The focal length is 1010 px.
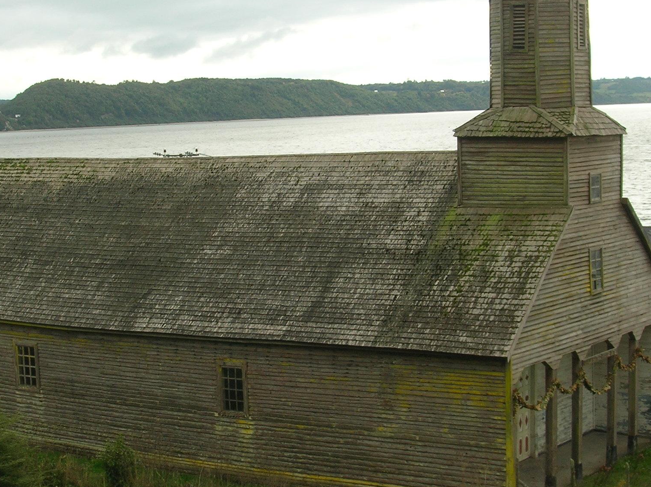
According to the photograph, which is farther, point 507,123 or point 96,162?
point 96,162

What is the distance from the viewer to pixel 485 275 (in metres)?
21.5

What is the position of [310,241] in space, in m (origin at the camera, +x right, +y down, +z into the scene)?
(-0.36, -0.05, 24.19)

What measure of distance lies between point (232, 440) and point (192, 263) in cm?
465

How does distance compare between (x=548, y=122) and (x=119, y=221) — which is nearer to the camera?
(x=548, y=122)

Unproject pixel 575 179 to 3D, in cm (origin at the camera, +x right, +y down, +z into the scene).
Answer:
(550, -142, 2237)

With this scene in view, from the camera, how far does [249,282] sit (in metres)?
23.8

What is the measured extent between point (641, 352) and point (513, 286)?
5465mm

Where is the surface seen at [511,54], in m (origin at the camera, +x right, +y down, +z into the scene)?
(4.25, -4.33, 23.06)

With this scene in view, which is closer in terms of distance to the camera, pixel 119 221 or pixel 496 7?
pixel 496 7

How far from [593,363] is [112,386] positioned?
12.0 metres

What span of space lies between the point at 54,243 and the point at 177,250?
4091 mm

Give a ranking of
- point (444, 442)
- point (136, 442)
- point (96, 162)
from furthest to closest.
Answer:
point (96, 162)
point (136, 442)
point (444, 442)

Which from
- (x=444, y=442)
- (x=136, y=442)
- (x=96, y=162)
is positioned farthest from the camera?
(x=96, y=162)

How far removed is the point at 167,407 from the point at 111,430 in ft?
6.09

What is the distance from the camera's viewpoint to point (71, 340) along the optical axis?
25110 millimetres

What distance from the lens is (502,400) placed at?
65.7ft

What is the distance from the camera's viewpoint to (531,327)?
20746 millimetres

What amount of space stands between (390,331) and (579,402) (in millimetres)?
4708

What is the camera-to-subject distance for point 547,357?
69.5 ft

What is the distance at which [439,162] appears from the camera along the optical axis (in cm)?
2465

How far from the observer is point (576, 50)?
23.3 m

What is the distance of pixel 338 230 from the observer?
2414 cm
